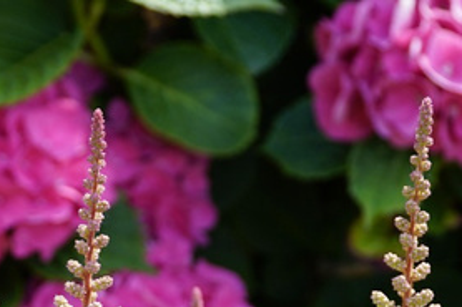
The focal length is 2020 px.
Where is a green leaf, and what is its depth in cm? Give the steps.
Location: (195, 98)
Endpoints: (125, 70), (255, 130)
Apparent span = √((255 - 125)² + (130 - 70)²) = 143 px
Physical span ≈ 9.8 cm
Depth = focal length × physical span / apparent span = 2020 × 9.8 / 143 = 138.4 cm
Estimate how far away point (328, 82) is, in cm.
136.4
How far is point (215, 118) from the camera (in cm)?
137.1
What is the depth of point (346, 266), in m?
1.493
